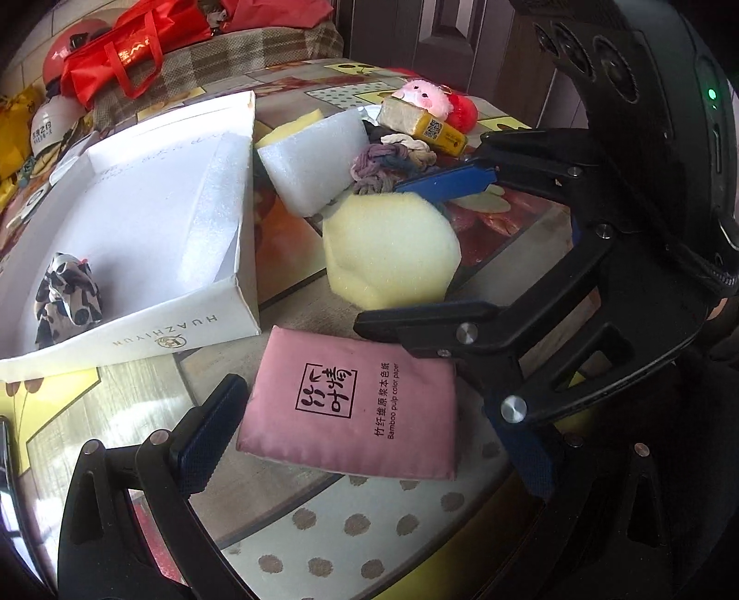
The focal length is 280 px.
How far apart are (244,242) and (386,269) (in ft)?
0.209

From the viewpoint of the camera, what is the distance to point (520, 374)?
0.069 meters

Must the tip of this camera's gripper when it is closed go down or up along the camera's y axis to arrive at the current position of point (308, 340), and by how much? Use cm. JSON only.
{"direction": "up", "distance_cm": 2.1}

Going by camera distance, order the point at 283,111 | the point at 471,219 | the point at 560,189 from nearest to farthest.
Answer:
the point at 560,189 → the point at 471,219 → the point at 283,111

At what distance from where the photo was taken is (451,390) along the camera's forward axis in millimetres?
92

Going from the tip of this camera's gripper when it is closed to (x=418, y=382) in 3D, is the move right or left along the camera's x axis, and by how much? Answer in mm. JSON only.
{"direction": "right", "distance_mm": 18}

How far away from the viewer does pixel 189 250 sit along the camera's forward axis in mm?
106

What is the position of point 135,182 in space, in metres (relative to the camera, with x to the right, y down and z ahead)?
(-0.232, -0.121, 0.197)

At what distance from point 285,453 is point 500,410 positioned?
0.213 feet

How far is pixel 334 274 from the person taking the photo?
131 mm

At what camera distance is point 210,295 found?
88 mm

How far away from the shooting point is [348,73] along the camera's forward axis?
44.5 centimetres

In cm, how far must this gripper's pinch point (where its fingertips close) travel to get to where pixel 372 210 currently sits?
8.0

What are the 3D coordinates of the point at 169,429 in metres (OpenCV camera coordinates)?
(-0.088, 0.057, 0.096)

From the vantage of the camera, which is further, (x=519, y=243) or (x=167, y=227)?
(x=519, y=243)

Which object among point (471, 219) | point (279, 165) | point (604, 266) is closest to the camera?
point (604, 266)

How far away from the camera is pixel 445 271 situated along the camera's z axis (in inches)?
5.07

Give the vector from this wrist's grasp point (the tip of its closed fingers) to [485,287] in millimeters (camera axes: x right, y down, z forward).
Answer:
(70, -43, 26)

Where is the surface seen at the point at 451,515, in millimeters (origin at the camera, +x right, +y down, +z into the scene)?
(35, 86, 87)

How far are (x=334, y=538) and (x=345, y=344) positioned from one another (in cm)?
7.8

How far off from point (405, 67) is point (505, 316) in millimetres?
1019

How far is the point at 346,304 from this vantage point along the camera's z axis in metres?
0.142

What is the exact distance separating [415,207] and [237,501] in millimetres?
157

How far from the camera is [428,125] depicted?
0.622ft

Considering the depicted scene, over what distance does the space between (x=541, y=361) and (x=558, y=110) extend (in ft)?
2.089

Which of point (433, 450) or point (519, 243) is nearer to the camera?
point (433, 450)

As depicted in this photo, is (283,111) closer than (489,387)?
No
